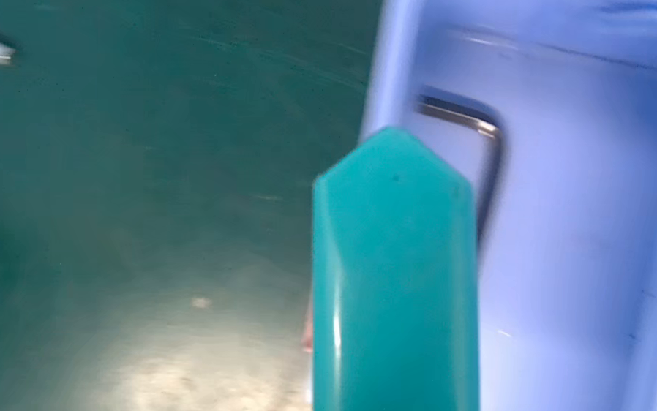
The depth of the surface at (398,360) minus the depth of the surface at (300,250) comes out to -16.3 centimeters.
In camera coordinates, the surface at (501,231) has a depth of 22.3 centimeters.
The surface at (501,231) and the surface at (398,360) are 16.5 centimeters apart.
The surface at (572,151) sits 21.7 centimeters from the camera.
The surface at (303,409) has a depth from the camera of 24.2 centimeters.
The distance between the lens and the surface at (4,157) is 25.2 centimeters.
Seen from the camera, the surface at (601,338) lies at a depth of 22.0 centimeters.
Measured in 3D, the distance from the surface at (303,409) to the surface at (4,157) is 18.3 centimeters.
